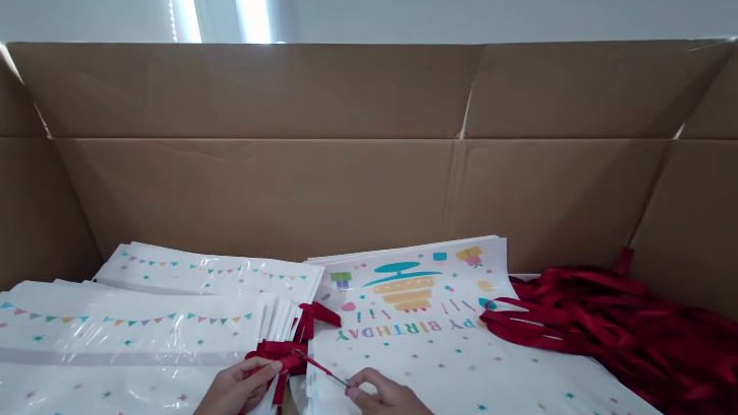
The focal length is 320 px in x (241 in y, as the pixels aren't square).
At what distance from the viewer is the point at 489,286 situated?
65.5 cm

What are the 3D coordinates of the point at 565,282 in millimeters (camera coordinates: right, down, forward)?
(368, 189, 597)

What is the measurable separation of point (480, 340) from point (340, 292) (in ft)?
0.950

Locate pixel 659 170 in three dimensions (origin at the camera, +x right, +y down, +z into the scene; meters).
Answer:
(0.512, -0.083, 0.594)

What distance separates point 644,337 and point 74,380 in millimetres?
807

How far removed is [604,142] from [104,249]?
0.989m

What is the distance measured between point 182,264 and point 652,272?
35.49 inches

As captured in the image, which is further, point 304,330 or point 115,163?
point 115,163

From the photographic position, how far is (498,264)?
65.8 centimetres

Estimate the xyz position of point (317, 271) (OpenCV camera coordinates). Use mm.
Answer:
(-99, 163, 585)

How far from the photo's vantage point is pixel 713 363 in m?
0.415

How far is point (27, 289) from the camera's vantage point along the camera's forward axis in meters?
0.457

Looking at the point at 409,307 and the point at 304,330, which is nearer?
the point at 304,330

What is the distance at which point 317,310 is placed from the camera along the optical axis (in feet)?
1.780

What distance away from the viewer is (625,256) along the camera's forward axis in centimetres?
64.7

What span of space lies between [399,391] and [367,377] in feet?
0.143

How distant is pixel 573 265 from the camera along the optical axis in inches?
26.79

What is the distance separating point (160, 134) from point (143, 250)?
29.6 cm

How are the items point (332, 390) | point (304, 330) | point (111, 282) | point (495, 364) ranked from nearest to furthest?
point (332, 390), point (495, 364), point (304, 330), point (111, 282)

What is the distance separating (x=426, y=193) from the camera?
2.039 ft

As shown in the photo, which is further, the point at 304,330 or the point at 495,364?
the point at 304,330

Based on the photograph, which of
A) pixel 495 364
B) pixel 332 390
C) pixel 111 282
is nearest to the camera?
pixel 332 390

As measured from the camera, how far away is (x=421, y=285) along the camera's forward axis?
25.86 inches
